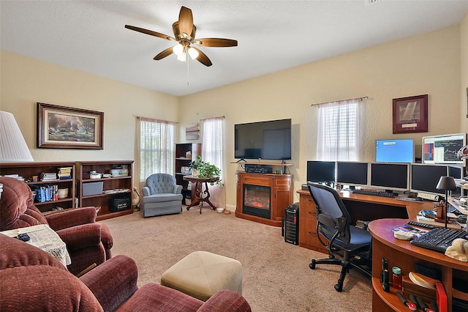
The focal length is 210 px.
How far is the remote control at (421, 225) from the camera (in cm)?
154.2
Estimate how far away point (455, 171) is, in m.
1.96
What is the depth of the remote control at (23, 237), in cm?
129.2
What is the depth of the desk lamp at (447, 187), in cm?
133.3
